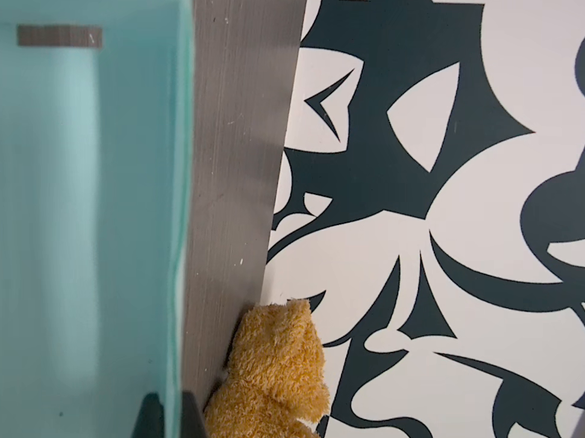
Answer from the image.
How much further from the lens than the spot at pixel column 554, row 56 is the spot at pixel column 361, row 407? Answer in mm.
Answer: 196
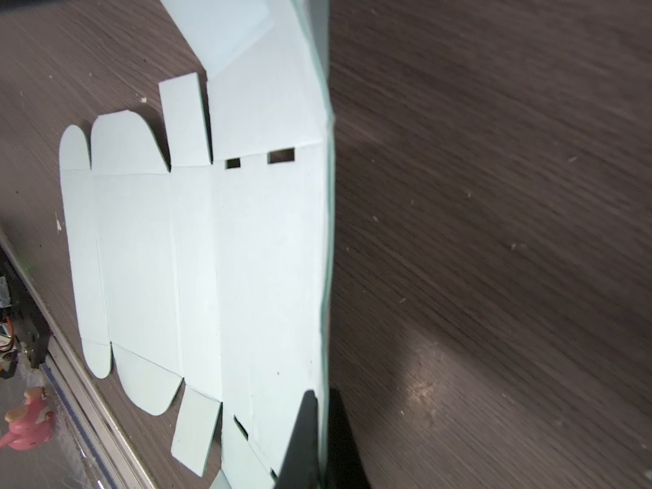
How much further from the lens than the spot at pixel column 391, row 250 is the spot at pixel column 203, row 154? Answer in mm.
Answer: 28
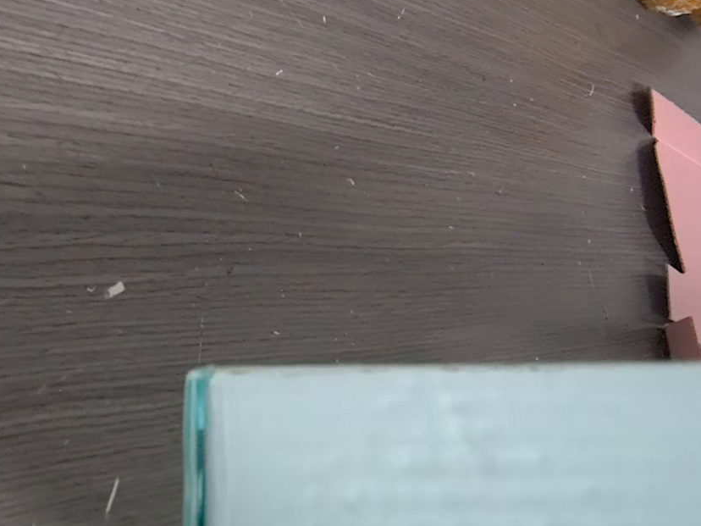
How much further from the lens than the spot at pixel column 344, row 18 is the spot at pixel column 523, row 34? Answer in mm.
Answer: 125
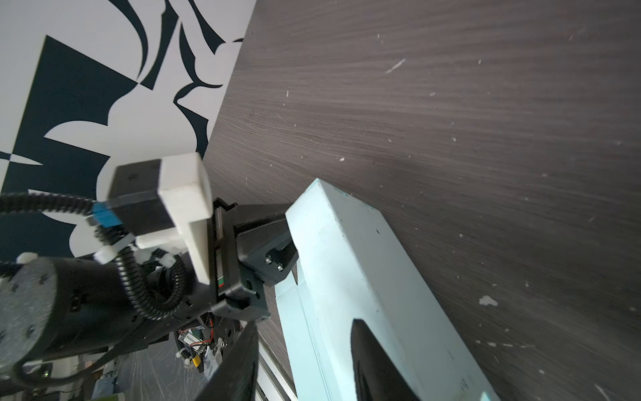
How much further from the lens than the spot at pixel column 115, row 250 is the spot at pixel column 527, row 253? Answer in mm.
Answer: 30
